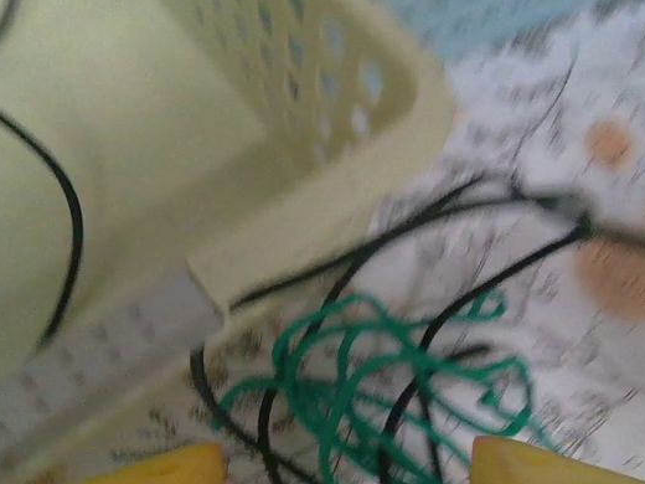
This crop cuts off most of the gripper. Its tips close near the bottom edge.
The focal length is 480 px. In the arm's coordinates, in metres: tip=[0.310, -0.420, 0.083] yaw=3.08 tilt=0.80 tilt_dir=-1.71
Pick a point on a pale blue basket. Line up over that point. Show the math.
Pale blue basket: at (455, 22)
Where the gripper would land: (331, 463)
Gap right in the image ≈ 0.045 m
Gap up in the image ≈ 0.151 m
Image right, in the arm's axes = (cos(yaw), sin(yaw)) = (cos(3.08), sin(3.08)) = (-0.998, 0.062)
Image up, in the arm's axes = (-sin(yaw), cos(yaw)) = (-0.062, -0.998)
Move = gap right × image right + gap up × image up = 0.045 × (-0.998, 0.062) + 0.151 × (-0.062, -0.998) = (-0.054, -0.148) m
Target = tip + move = (0.310, -0.420) + (-0.054, -0.148) = (0.256, -0.568) m
Length of the move = √((-0.054)² + (-0.148)²) = 0.158 m
Already lined up (within 0.02 m)? 0.158 ≥ 0.02, so no
